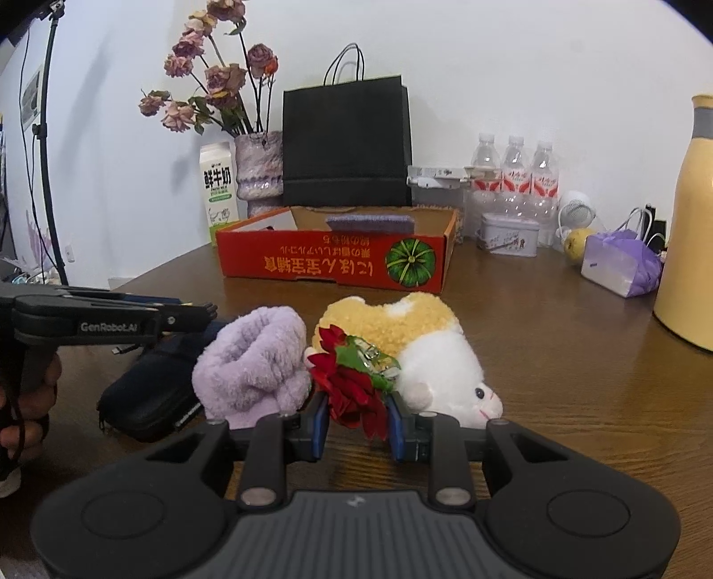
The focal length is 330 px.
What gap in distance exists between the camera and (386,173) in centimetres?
56.7

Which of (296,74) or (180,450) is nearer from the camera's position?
(180,450)

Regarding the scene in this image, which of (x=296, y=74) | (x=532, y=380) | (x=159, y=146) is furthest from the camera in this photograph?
(x=159, y=146)

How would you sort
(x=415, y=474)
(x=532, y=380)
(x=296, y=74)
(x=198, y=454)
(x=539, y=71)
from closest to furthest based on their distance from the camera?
(x=198, y=454)
(x=415, y=474)
(x=532, y=380)
(x=539, y=71)
(x=296, y=74)

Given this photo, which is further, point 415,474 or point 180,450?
point 415,474

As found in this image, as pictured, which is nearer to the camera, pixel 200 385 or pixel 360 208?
pixel 200 385

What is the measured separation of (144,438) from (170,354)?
0.244 ft

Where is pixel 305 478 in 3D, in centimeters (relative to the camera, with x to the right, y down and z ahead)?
(-2.8, 8.5, 16.4)

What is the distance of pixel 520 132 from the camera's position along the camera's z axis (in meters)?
0.545

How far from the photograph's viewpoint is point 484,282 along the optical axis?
0.418m

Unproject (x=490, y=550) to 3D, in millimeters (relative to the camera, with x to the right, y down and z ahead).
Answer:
(21, 36, 40)

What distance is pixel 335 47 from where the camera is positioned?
0.561 metres

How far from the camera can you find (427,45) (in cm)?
51.0

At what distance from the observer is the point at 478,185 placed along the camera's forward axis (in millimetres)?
574

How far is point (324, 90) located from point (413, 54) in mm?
221

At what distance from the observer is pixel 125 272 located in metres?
1.059

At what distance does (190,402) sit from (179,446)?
0.488 ft

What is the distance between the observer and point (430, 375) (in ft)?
0.546

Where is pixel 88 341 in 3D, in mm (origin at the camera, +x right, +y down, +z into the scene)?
(-136, 10, 126)

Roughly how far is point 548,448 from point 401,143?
22.80 inches

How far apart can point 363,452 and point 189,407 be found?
12.2cm

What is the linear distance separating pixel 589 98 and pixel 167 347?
2.767 feet

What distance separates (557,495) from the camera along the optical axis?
4.9cm
